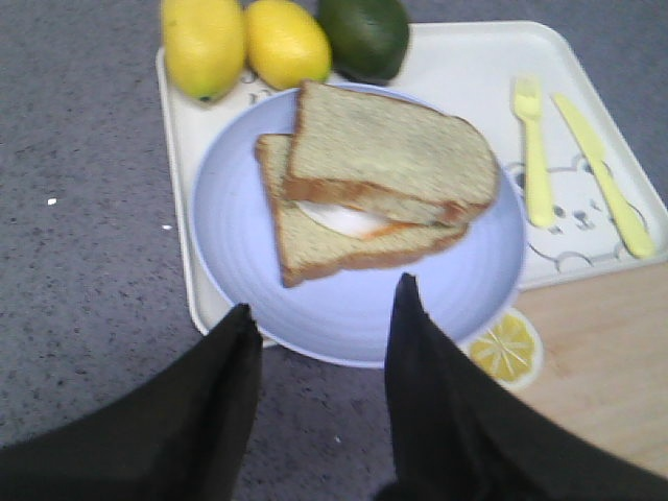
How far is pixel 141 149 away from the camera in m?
0.37

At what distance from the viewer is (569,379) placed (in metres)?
0.33

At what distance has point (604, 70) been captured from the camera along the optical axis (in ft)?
1.74

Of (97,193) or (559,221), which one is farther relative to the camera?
(559,221)

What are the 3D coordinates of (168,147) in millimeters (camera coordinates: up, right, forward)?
(56, -117, 362)

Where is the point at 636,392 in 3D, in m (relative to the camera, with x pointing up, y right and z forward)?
(-0.108, 0.197, 0.338)

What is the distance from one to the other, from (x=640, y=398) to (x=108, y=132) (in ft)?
1.33

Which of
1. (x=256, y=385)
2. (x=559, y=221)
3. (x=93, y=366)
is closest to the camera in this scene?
(x=256, y=385)

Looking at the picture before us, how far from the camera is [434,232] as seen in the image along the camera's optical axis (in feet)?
1.13

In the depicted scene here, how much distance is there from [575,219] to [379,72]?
0.20m

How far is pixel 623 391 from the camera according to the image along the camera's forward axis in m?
0.34

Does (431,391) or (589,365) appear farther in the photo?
(589,365)

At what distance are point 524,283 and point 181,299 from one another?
0.24 m

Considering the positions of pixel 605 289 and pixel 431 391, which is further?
pixel 605 289

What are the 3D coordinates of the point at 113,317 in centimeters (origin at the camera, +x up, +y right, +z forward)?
(-5.4, -13.3, 30.9)

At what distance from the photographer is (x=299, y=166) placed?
0.30 m

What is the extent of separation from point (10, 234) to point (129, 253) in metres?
0.07

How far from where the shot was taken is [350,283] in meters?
0.35

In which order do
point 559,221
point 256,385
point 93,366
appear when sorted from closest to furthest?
point 256,385 < point 93,366 < point 559,221

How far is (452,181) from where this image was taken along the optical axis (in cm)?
32.7

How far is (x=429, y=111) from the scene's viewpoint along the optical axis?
14.35 inches

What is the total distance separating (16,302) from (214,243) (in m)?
0.12

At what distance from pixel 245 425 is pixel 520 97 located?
435mm
